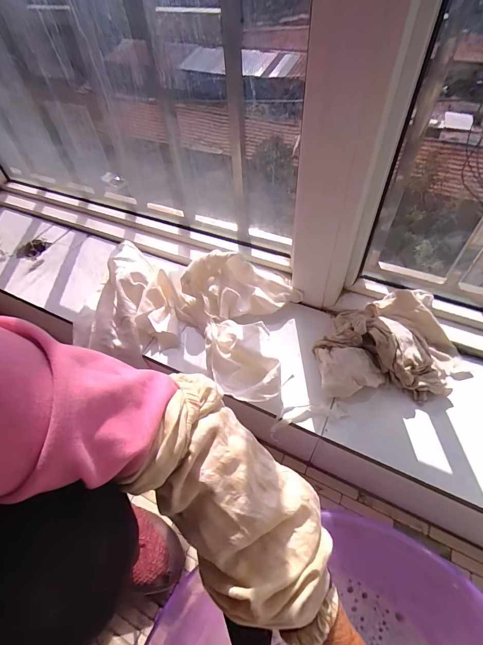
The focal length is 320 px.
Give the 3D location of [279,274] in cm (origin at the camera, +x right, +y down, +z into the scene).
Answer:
(7.1, -8.8, 59.2)

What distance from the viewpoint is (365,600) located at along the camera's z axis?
397mm

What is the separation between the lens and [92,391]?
0.581ft

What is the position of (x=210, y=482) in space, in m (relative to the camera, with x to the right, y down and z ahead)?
(-0.021, 0.110, 0.220)

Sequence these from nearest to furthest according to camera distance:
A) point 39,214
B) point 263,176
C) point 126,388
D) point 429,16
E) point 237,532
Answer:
point 126,388
point 237,532
point 429,16
point 263,176
point 39,214

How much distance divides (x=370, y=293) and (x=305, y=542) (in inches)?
15.72

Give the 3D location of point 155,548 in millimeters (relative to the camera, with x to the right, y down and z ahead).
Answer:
(-116, 303, 429)

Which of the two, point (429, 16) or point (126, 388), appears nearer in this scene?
point (126, 388)

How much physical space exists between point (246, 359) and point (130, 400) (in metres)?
0.279

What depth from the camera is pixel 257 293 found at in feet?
1.776

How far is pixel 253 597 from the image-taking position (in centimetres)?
21.2

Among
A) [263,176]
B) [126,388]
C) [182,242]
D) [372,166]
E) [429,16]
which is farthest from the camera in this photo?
[182,242]

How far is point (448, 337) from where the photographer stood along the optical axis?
0.498 meters

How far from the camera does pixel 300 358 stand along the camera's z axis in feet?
1.621

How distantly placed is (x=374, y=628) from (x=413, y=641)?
4.2 centimetres

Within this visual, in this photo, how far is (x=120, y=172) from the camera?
2.507 feet

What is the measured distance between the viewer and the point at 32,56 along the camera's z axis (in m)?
0.572

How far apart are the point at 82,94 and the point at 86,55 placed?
70 millimetres

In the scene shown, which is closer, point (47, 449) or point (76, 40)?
point (47, 449)

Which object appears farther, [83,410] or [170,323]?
[170,323]

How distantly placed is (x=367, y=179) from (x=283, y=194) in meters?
0.150

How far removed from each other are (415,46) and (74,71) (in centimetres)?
56.0

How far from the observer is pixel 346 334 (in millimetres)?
486
